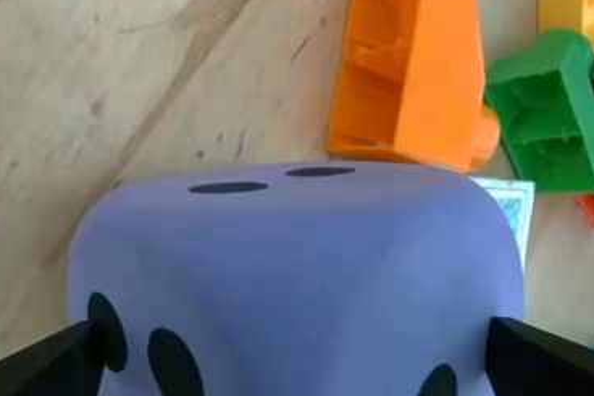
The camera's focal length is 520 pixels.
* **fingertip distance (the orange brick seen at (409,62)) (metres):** 0.093
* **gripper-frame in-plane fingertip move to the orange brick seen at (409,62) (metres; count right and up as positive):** [0.038, 0.054]
